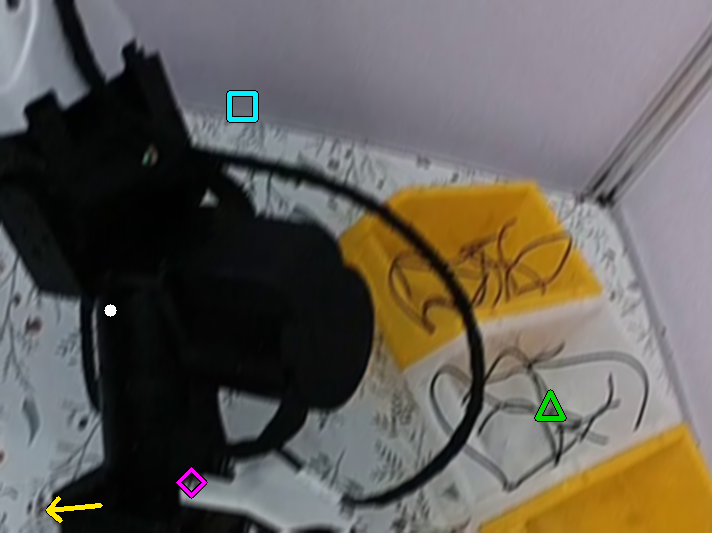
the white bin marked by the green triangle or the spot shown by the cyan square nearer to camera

white bin marked by the green triangle

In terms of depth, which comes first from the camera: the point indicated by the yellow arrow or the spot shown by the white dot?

spot shown by the white dot

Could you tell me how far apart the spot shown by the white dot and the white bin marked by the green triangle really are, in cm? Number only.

37.7

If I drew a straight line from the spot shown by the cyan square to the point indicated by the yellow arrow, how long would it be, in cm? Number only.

45.5

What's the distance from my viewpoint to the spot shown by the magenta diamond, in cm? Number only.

28.3

